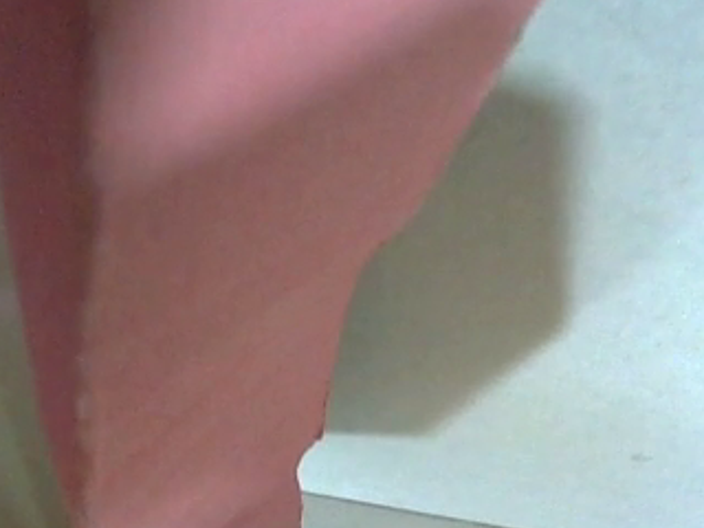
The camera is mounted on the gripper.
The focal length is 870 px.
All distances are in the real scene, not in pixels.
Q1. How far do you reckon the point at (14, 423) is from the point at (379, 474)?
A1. 5.7 centimeters.

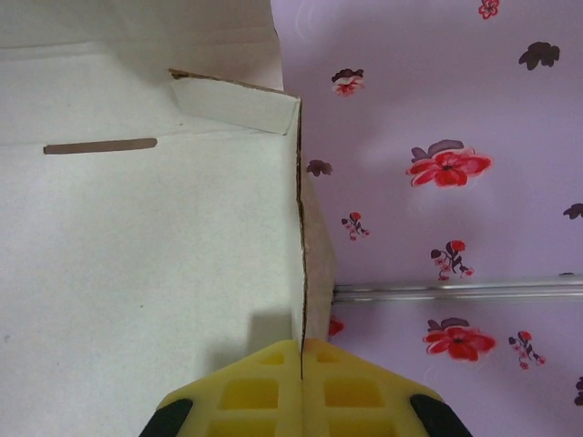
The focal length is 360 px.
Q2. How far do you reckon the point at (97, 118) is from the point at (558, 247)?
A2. 69.5 centimeters.

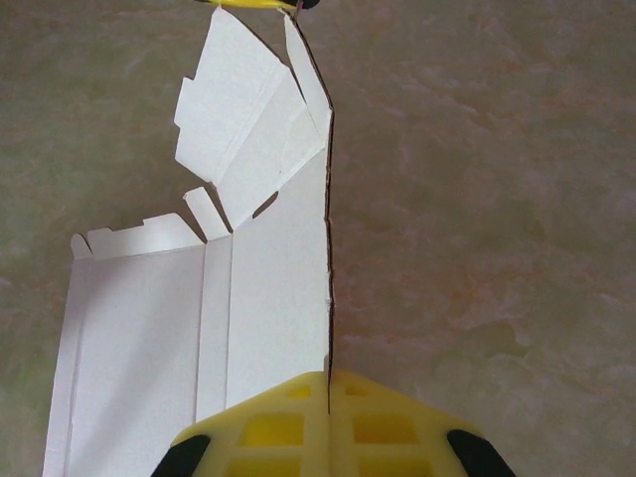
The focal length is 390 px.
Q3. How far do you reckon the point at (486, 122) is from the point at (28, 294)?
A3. 45.1 centimeters.

